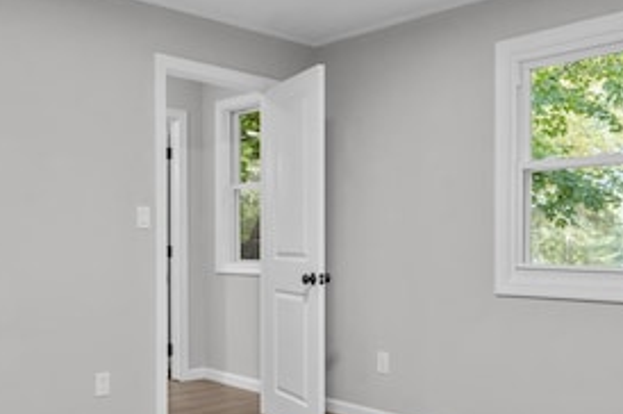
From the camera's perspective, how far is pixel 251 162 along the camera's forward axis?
18.2 ft

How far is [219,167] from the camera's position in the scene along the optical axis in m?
5.66

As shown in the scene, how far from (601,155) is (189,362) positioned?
3689mm

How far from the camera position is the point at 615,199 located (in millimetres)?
3183

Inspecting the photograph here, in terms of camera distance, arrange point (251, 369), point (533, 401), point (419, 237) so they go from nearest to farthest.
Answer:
point (533, 401) < point (419, 237) < point (251, 369)

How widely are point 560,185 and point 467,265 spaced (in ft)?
2.19

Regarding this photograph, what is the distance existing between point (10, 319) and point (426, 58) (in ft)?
8.26

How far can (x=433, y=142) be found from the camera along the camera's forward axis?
3959 mm

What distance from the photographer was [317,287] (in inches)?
150

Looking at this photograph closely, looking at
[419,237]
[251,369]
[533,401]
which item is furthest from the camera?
[251,369]

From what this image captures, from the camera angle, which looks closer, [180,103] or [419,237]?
[419,237]

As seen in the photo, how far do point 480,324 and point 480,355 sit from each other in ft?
0.55

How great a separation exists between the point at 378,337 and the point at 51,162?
79.9 inches

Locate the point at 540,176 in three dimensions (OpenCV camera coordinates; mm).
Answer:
(1164, -155, 3521)

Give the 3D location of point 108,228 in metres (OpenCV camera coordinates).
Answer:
(-1.02, 0.12, 3.75)

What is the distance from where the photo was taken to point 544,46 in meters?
3.43

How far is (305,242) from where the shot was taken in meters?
3.99

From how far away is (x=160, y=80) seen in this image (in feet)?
13.0

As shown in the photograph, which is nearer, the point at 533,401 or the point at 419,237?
the point at 533,401

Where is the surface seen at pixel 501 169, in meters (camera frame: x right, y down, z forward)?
(0.98, -0.19, 3.59)

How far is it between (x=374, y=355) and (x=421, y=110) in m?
1.49

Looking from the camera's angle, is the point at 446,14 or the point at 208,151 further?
the point at 208,151

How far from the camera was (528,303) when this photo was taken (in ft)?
11.3
